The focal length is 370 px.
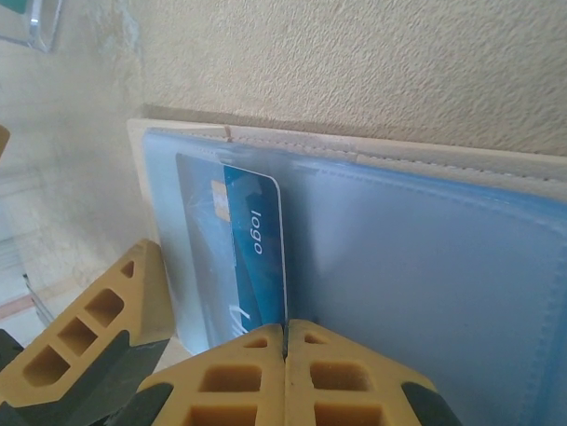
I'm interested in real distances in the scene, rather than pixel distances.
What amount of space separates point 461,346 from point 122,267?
0.367ft

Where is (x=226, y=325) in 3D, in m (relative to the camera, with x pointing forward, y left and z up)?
(0.125, 0.019, -0.038)

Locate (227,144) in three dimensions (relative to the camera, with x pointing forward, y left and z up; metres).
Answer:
(0.107, 0.016, 0.020)

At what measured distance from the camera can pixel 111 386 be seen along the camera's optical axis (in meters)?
0.123

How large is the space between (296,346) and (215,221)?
0.159ft

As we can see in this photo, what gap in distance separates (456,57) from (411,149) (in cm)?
1.8

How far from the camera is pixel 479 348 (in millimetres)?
71

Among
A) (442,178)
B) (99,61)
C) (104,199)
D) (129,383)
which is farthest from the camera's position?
(104,199)

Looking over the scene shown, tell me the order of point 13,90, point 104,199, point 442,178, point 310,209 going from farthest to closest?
point 13,90, point 104,199, point 310,209, point 442,178

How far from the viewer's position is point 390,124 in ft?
0.239

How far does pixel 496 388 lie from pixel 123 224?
0.185 meters

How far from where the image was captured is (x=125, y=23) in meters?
0.133

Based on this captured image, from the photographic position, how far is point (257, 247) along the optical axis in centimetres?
10.0

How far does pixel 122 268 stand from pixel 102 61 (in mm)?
90

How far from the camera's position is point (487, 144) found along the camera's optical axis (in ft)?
0.202

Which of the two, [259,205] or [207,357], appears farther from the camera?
[259,205]

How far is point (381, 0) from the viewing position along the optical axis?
0.066 m

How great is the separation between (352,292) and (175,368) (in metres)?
0.043

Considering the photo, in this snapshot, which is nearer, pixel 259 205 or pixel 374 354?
pixel 374 354

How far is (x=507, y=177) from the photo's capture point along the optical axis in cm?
6.0

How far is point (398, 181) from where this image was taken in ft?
0.236

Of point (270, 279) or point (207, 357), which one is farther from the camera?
point (270, 279)

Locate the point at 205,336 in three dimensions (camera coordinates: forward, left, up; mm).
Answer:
(138, 29, -46)
